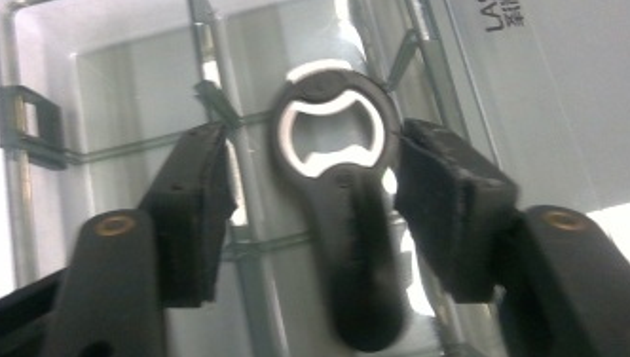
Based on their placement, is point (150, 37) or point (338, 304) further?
point (150, 37)

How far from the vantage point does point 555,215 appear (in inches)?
3.04

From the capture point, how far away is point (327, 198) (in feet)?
0.483

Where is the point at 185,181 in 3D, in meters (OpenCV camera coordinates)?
(-0.025, 0.001, 0.078)

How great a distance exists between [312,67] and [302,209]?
0.057 metres

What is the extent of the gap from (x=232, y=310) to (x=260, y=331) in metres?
0.013

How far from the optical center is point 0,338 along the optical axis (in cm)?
6.3

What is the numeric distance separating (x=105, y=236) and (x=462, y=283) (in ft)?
0.222

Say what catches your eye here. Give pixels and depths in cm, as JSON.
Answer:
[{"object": "black bottle opener", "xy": [348, 221], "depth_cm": 14.5}]

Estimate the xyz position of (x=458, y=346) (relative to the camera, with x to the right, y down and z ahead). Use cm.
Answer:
(5.0, 5.9, 15.0)

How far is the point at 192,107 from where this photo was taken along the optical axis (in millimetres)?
162

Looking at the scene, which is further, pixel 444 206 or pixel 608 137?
pixel 608 137

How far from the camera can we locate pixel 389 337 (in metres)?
0.141

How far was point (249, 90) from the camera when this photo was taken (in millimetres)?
164

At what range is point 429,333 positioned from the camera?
15.0cm

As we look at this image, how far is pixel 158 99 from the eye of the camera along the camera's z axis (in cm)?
16.2

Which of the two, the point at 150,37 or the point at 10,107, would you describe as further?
the point at 150,37

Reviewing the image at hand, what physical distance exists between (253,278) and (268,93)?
0.235 ft
